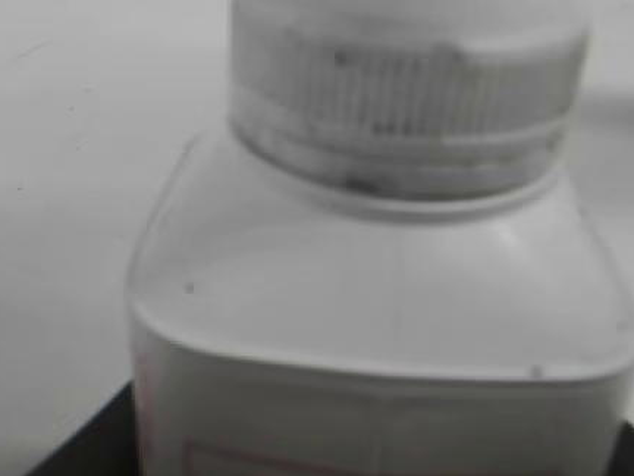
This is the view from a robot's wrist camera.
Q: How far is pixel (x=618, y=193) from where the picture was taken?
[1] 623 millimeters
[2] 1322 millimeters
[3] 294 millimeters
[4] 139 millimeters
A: [3] 294 millimeters
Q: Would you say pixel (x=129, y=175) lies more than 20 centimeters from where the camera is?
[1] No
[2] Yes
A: [2] Yes
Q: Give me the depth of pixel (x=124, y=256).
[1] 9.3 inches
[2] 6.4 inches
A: [1] 9.3 inches
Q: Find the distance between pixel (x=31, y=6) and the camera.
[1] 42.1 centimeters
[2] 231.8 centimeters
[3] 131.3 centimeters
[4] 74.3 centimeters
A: [1] 42.1 centimeters
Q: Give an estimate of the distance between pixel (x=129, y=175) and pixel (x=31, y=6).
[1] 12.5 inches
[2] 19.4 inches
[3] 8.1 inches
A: [3] 8.1 inches
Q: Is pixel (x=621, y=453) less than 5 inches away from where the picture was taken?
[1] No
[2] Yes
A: [2] Yes
